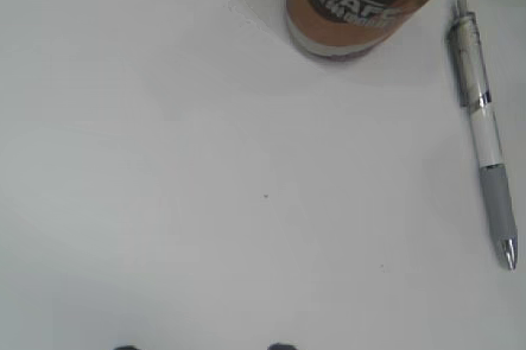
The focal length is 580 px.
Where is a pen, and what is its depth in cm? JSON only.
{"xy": [463, 39], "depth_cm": 31.5}
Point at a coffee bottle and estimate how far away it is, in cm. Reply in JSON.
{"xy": [342, 11], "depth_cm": 26.1}
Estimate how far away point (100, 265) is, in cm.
29.3
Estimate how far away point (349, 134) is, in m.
0.313
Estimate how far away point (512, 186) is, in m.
0.320
